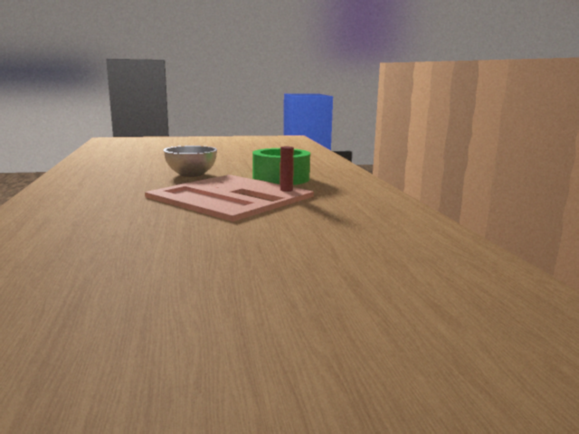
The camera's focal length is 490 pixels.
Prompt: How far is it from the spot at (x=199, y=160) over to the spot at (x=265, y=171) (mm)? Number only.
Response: 119

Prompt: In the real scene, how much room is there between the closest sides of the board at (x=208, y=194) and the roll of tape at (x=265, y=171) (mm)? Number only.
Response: 12

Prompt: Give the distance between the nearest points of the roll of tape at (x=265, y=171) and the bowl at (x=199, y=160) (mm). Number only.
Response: 68

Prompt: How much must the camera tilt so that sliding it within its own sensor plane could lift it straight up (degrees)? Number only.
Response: 17

